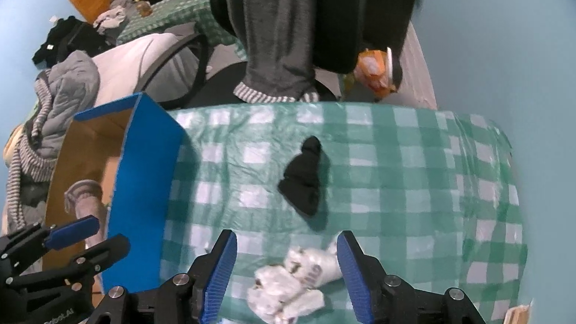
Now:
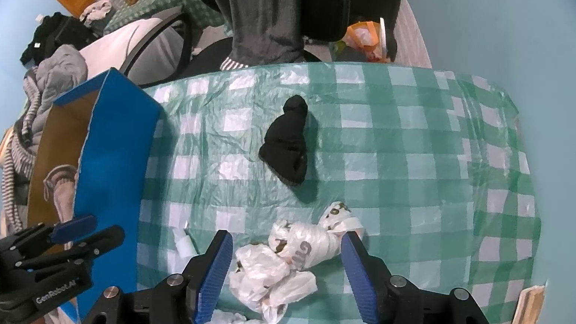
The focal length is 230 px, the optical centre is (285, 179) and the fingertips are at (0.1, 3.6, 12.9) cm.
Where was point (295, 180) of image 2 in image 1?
[309, 213]
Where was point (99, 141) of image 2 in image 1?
[130, 163]
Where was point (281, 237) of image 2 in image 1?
[296, 261]
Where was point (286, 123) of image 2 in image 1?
[302, 161]
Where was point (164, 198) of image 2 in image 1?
[187, 219]
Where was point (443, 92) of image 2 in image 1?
[442, 132]
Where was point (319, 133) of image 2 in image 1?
[330, 170]
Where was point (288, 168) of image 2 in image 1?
[304, 201]
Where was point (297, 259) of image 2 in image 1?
[309, 279]
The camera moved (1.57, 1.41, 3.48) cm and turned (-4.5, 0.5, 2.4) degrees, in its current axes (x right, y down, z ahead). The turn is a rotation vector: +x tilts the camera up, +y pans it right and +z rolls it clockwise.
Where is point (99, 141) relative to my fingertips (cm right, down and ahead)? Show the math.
In image 1: (130, 163)
Lens distortion: too large to triangulate
Depth by eye ≈ 18.5 cm
Right of the camera ≈ -20.1 cm
Down from the camera ≈ -4.1 cm
Offset = (right, down, depth) - fingertips = (-20.1, -4.1, 18.5) - (0.1, 3.6, 12.9) = (-20.2, -7.7, 5.6) cm
Is that point where the fingertips would close? no
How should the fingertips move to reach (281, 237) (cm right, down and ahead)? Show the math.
In image 1: (296, 261)
Lens distortion: small
Without the rotation = (296, 261) rotated by (4.5, -0.5, -2.4) degrees = (297, 241)
Disparity in x = 297 - 281 = 16 px
Pixels from centre = 297 - 285 = 12 px
Depth = (focal length × move right - pixels from centre × move ahead) / disparity = (230 × 1.57 - 12 × 3.48) / 16 = (361.1 - 41.76) / 16 = 319.34 / 16 = 20.0 cm
Right of the camera ≈ -0.4 cm
Down from the camera ≈ 5.2 cm
Offset = (right, down, depth) - fingertips = (-0.4, 5.2, 20.0) - (0.1, 3.6, 12.9) = (-0.5, 1.6, 7.1) cm
Is that point where the fingertips would close? no
